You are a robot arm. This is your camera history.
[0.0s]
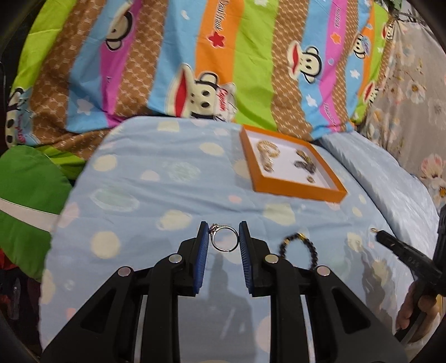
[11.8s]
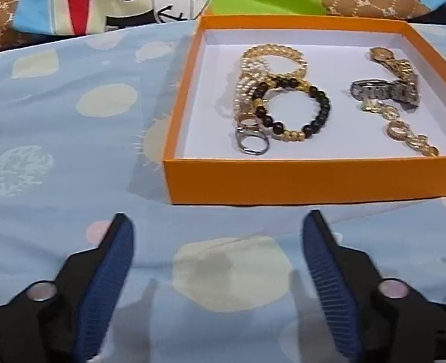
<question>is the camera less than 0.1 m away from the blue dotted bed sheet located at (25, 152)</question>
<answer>nope</answer>
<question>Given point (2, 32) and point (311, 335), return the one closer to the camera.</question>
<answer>point (311, 335)</answer>
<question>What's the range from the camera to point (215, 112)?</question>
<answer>0.254 m</answer>
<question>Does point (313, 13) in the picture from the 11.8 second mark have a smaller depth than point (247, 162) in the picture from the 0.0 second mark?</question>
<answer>nope</answer>
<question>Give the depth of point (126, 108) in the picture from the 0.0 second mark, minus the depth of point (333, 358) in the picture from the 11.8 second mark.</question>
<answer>0.271 m</answer>
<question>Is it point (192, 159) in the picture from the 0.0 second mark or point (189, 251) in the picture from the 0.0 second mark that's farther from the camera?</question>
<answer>point (192, 159) in the picture from the 0.0 second mark</answer>
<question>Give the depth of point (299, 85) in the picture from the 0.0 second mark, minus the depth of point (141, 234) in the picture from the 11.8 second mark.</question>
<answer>0.374 m</answer>
